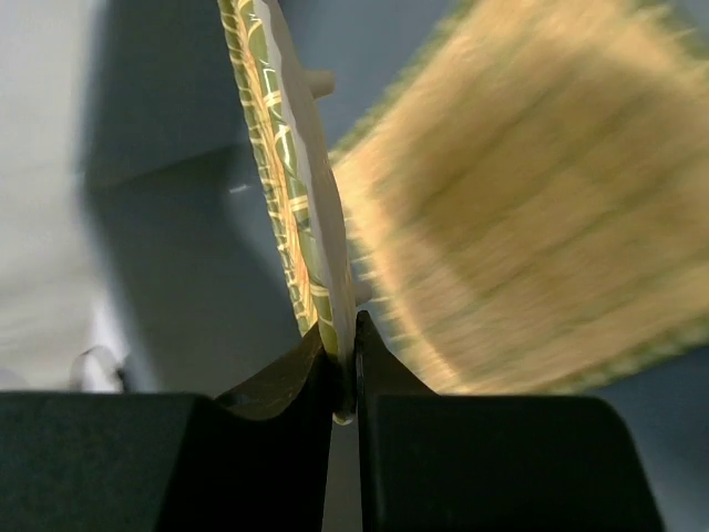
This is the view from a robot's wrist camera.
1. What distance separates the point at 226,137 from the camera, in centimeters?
approximately 41.3 cm
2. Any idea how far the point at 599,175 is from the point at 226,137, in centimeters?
approximately 33.5 cm
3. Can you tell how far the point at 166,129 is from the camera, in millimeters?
approximately 386 mm
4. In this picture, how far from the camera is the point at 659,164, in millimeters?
approximately 171 mm
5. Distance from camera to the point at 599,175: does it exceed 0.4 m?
no
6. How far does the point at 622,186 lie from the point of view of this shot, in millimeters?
approximately 181 mm
